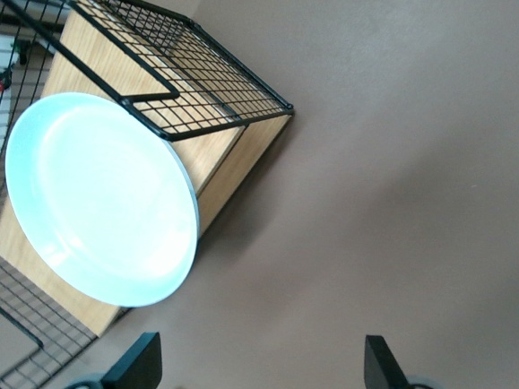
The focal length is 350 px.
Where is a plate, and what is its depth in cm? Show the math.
Pixel: (102, 196)
Edges: (12, 131), (189, 268)
Apparent span = sqrt((189 - 12)**2 + (268 - 131)**2) = 224 px
True span ~ 18.2 cm
Depth = focal length * true span / apparent span = 350 * 18.2 / 224 = 28.4 cm
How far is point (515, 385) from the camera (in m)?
0.44
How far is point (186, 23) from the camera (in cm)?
37.8
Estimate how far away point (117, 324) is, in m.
0.60
